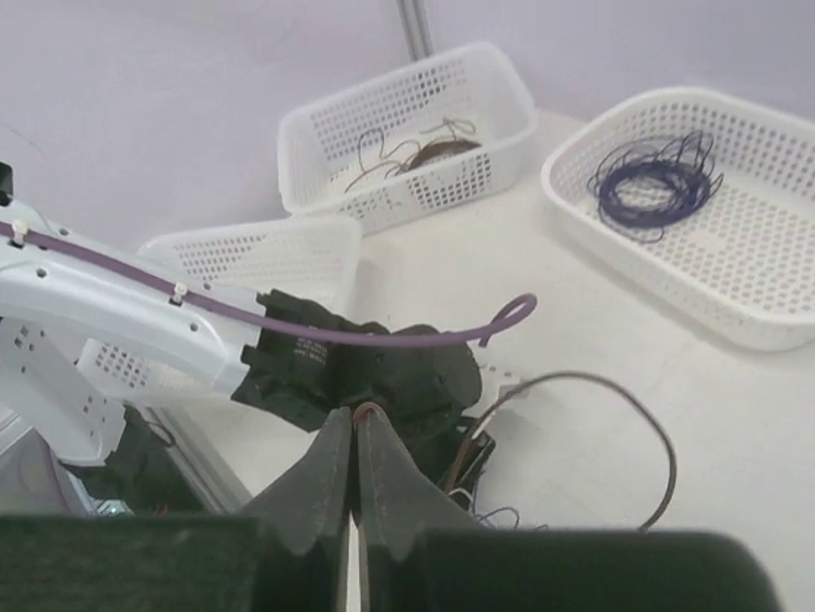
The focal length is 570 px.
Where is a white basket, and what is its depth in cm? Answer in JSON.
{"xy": [469, 84], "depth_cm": 88.1}
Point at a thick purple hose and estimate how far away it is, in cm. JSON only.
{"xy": [232, 311], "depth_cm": 36.7}
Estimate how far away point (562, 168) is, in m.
0.694
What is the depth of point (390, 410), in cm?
39.7
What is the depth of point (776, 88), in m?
0.616
